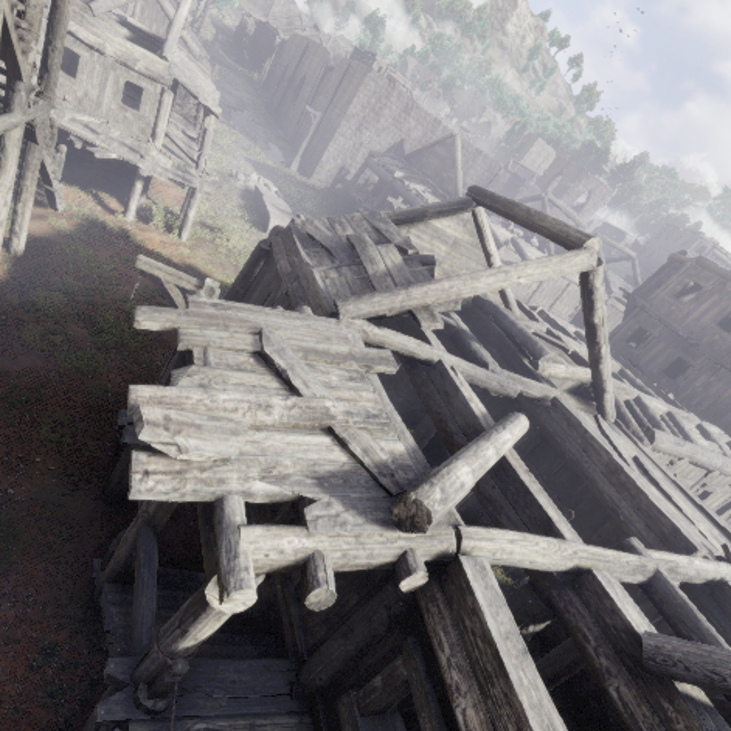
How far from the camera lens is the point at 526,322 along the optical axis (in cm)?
1589

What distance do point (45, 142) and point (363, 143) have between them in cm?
3251

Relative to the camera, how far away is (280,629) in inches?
282

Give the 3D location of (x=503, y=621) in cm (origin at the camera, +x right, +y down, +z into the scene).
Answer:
(133, 252, 486)

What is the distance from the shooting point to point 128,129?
20.3 meters

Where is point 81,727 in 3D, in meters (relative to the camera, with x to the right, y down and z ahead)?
(-4.18, 5.32, 6.53)

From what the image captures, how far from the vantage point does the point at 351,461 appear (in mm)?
5822

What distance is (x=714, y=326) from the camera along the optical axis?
23310mm

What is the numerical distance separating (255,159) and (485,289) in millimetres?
34332

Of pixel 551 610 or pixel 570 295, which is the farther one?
pixel 570 295

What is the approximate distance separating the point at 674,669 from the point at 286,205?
30419 mm

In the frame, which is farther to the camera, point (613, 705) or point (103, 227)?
point (103, 227)

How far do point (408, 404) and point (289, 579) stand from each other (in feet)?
37.4

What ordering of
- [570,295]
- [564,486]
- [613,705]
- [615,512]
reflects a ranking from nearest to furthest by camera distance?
[613,705] < [615,512] < [564,486] < [570,295]

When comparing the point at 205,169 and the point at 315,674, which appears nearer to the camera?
the point at 315,674

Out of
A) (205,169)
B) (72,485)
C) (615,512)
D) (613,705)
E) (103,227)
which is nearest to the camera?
(613,705)

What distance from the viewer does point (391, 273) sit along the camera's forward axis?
10.3 m

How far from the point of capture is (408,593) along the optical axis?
18.5 ft

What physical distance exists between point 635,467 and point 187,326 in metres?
10.1

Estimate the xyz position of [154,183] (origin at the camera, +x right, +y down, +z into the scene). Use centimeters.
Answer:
(-1082, -917, 2496)

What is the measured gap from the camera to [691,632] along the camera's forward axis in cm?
701

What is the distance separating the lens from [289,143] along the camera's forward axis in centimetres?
4802

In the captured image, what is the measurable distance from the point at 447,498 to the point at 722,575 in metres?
6.87
